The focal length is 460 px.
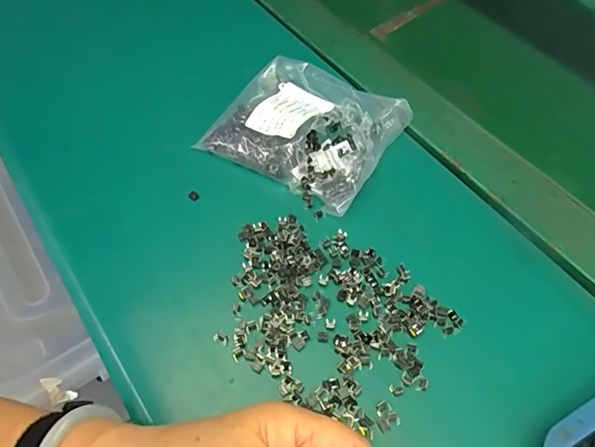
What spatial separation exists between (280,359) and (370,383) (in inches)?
2.32

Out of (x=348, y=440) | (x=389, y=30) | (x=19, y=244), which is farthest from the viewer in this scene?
(x=19, y=244)

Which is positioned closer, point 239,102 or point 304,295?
point 304,295

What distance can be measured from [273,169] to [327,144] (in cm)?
5.7

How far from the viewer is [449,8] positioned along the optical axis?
20.24 inches

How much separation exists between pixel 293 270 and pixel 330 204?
65 mm

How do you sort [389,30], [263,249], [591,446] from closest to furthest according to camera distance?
[591,446], [263,249], [389,30]

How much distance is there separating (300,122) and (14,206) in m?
0.581

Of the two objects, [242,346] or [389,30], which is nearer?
[242,346]

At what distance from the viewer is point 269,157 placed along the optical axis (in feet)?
1.243

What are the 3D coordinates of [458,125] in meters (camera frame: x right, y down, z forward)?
(0.146, -0.089, 0.420)

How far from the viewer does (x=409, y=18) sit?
0.527 metres

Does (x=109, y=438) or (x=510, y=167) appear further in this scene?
(x=510, y=167)

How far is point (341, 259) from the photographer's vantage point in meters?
0.344

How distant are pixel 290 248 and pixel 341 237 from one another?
4.0 centimetres

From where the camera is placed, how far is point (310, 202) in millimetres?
374

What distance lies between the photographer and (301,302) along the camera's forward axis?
32.2cm

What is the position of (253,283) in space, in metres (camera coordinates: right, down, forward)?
(-0.031, 0.042, 0.331)

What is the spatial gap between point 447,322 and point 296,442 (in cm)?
14.8

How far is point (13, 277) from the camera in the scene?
2.399ft

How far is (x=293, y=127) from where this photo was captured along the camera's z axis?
0.375 metres

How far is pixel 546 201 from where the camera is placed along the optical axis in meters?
0.367

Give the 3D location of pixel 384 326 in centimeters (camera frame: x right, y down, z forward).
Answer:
(5.9, 7.0, 31.4)
